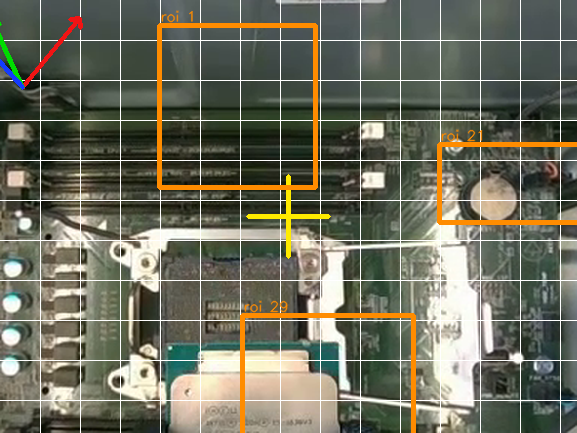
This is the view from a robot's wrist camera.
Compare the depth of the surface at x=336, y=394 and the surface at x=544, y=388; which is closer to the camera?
The surface at x=336, y=394
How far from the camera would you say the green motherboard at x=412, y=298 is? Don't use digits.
Twenty-six centimetres
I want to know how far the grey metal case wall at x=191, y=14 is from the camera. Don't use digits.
Seventeen centimetres
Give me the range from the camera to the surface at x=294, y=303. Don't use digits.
Twenty-five centimetres
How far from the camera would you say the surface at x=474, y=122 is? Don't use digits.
Twenty-seven centimetres
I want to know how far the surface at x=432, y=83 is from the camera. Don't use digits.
Twenty-four centimetres
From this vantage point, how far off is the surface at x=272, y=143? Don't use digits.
Twenty-six centimetres
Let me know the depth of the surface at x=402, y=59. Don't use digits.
Twenty-one centimetres
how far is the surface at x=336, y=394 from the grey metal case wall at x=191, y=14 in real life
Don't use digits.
Eleven centimetres
